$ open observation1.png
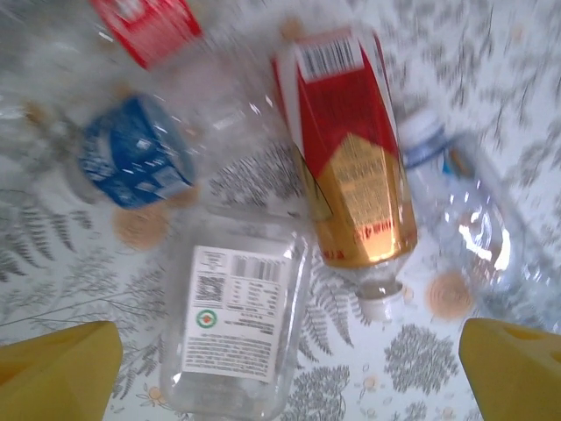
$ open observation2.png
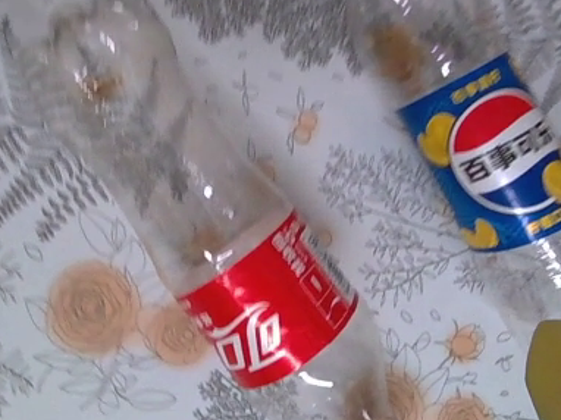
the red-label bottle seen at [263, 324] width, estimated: 53 mm.
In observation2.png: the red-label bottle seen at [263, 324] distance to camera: 207 mm.
